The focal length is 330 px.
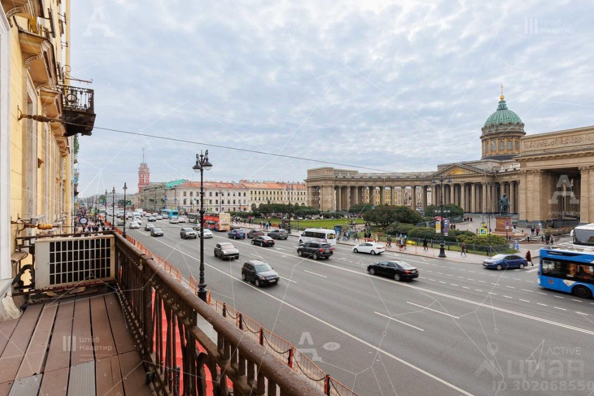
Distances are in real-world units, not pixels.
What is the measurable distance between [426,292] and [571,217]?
174 feet

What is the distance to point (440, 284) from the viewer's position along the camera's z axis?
58.8 feet

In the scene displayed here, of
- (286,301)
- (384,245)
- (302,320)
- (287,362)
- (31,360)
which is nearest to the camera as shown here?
(31,360)

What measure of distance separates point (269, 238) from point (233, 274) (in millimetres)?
15176

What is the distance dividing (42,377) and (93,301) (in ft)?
8.62

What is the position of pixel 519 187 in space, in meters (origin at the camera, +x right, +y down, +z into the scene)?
(35.96, -1.72, 51.26)

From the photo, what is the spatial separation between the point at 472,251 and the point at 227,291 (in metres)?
24.8

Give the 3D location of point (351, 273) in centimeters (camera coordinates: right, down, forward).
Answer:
(347, 478, 2064)

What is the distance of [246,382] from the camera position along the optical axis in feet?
6.06

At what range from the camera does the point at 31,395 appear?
298 centimetres

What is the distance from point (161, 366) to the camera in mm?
3162

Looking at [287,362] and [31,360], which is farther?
[287,362]

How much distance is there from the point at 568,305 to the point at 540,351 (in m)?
6.97

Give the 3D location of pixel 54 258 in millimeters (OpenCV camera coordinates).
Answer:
(-4459, 1115, 6323)

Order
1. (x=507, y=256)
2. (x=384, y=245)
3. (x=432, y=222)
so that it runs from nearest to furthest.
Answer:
(x=507, y=256) < (x=384, y=245) < (x=432, y=222)

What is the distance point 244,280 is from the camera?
18.0m

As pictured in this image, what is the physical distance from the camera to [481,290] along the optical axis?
16.9m

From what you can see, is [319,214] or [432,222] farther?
[319,214]

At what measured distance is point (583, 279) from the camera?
603 inches

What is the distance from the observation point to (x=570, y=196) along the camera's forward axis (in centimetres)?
5370

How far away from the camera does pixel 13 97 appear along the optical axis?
5.56m

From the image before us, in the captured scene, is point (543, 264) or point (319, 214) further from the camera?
point (319, 214)

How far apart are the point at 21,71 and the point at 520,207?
61.1 metres
